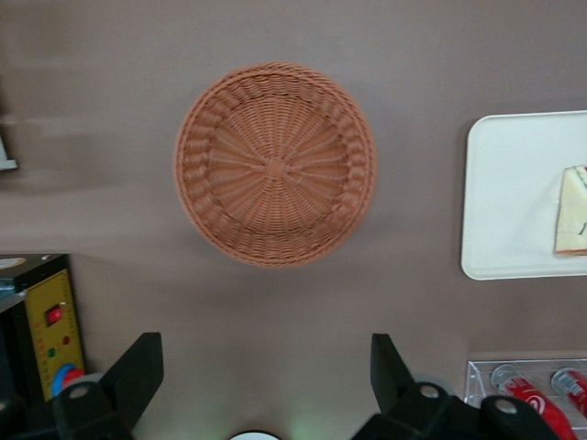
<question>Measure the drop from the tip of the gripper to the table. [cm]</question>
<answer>42.5 cm</answer>
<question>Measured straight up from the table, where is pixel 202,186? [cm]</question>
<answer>2.6 cm</answer>
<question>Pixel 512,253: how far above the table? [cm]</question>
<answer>0.0 cm</answer>
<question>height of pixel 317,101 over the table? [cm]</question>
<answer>2.7 cm</answer>
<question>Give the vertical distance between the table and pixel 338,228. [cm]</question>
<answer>4.3 cm</answer>
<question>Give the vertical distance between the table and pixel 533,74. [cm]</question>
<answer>0.0 cm</answer>
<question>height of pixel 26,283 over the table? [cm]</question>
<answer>10.3 cm</answer>
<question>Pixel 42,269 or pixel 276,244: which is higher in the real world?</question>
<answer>pixel 42,269</answer>
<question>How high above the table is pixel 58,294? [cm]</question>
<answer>4.7 cm</answer>
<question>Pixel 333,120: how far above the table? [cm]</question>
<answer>2.3 cm</answer>
